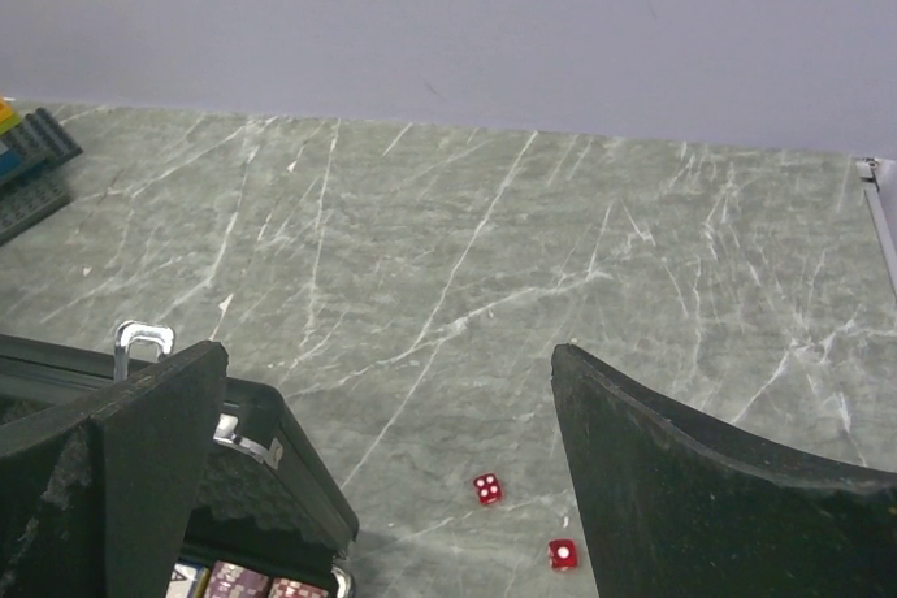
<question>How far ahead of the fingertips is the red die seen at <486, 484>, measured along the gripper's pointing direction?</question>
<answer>Roughly 0.077 meters.</answer>
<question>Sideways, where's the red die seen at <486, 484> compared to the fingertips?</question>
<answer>0.066 meters to the right, approximately.</answer>
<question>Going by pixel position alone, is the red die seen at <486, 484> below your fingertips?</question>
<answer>Yes.</answer>
